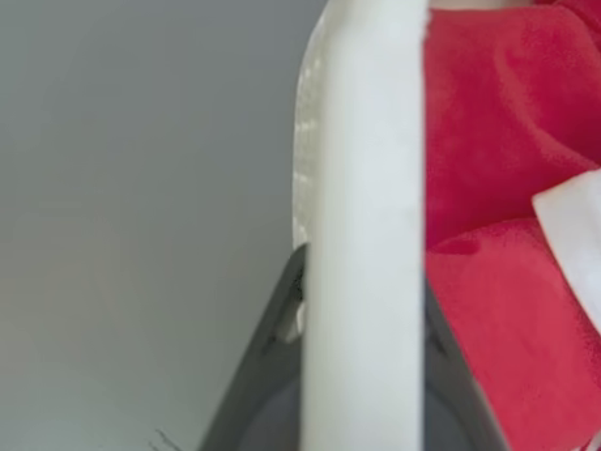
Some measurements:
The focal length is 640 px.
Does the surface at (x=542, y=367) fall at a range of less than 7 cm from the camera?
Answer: no
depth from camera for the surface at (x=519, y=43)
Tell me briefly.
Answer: It's 16.1 cm away.
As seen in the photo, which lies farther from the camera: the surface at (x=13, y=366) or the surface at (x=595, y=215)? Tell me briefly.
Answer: The surface at (x=13, y=366) lies farther out.
